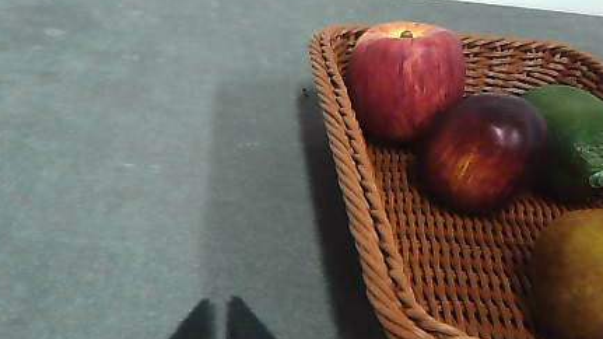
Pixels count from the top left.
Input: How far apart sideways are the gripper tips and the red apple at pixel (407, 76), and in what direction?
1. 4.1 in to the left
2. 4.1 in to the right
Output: 2
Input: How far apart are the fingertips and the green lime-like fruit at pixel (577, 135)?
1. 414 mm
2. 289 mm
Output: 2
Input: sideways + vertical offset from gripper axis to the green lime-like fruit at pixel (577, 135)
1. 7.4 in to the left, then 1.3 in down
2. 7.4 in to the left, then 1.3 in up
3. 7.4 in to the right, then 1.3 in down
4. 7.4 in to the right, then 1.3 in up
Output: 3
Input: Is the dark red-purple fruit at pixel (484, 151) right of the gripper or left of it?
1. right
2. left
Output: 1
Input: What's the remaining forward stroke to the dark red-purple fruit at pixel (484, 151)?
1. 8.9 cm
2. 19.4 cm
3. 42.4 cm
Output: 2
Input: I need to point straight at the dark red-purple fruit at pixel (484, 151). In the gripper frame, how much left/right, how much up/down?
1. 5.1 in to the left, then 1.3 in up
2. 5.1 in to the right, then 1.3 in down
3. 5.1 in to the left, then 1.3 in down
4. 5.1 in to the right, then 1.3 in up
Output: 2
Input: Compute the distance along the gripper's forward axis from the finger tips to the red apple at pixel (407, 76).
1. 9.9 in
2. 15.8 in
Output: 1
